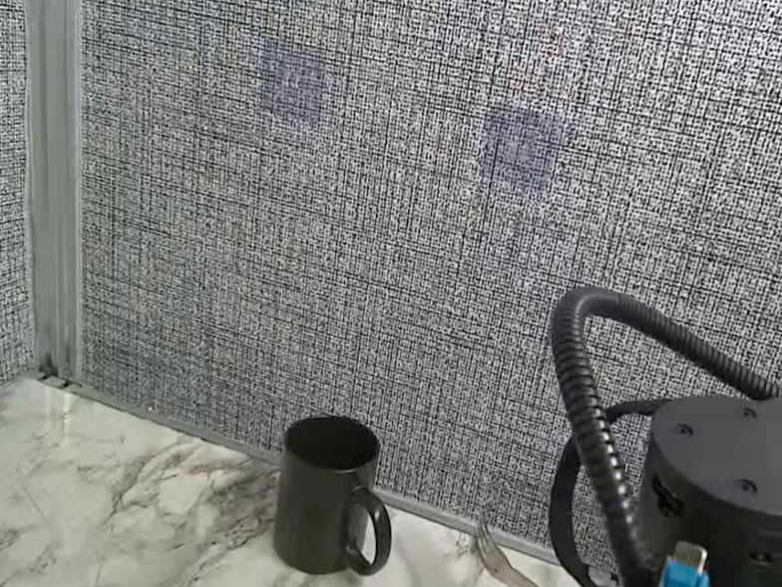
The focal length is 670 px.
From this photo, how wide is the black mug? No need to be exact.
8 cm.
